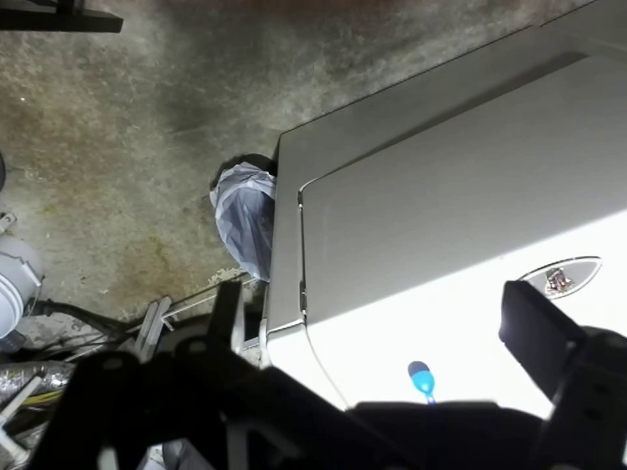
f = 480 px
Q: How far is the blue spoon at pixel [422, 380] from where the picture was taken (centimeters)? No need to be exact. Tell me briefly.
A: The blue spoon at pixel [422, 380] is at a depth of 53 centimeters.
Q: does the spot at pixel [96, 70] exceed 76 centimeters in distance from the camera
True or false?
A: true
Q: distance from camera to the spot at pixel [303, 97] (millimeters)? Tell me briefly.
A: Relative to the camera, the spot at pixel [303, 97] sits at a depth of 1281 millimeters.
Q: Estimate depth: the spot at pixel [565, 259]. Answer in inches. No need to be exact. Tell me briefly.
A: The camera is separated from the spot at pixel [565, 259] by 21 inches.
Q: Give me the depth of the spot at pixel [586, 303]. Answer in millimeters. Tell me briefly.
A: The spot at pixel [586, 303] has a depth from the camera of 534 millimeters.
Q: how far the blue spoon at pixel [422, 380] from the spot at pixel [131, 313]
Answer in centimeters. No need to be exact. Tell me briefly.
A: The blue spoon at pixel [422, 380] and the spot at pixel [131, 313] are 138 centimeters apart.
